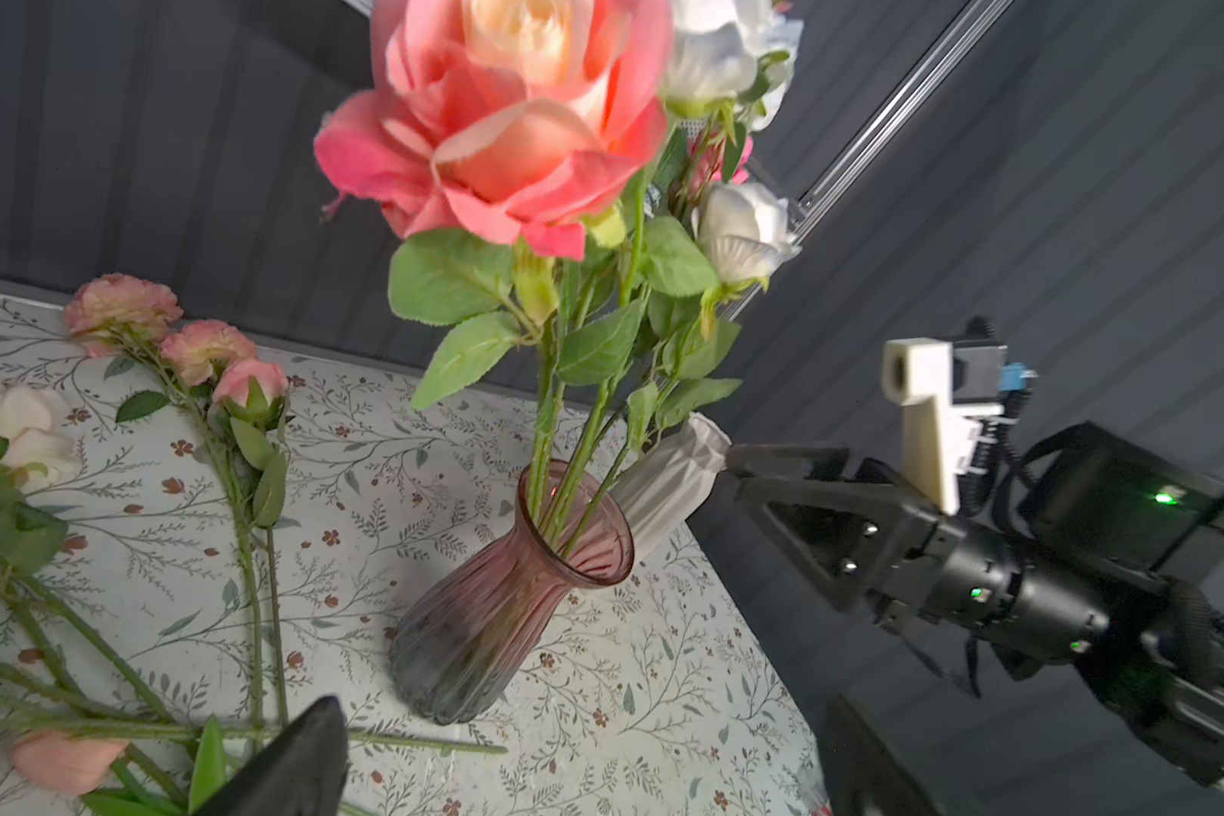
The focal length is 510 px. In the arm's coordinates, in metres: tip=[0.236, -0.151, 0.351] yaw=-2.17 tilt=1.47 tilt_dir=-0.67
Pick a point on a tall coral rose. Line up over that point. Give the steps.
Tall coral rose: pixel (503, 129)
Going straight down, the gripper lands: below the picture
Gap right in the picture ~ -0.060 m
Gap up in the picture ~ 0.072 m
Picture right, in the arm's axes = (cos(yaw), sin(yaw)) = (cos(-2.17), sin(-2.17)) = (-0.564, -0.826)
Picture up, in the arm's axes = (-sin(yaw), cos(yaw)) = (0.826, -0.564)
Move = gap right * picture right + gap up * picture up = -0.060 * (-0.564, -0.826) + 0.072 * (0.826, -0.564) = (0.093, 0.009) m
New position = tip + move = (0.236, -0.151) + (0.093, 0.009) = (0.329, -0.142) m
Length of the move = sqrt(0.093**2 + 0.009**2) = 0.093 m
Already lined up (within 0.02 m)? 0.093 >= 0.02, so no
